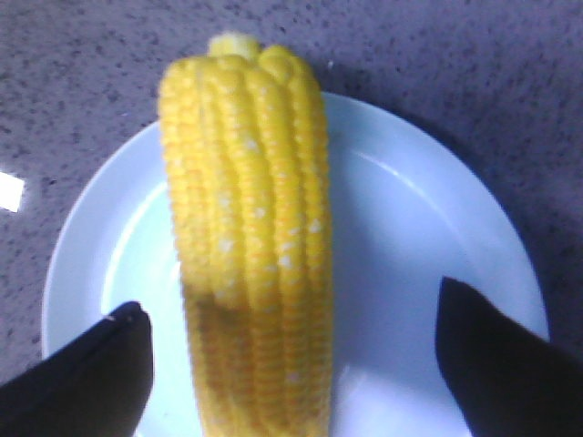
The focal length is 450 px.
L/R of the corn at (241, 106) w.r.t. gripper: Left.
end effector tip to the plate at (417, 220) distance: 6.9 cm.
the corn at (241, 106) depth along approach from fingertips: 2.2 cm.
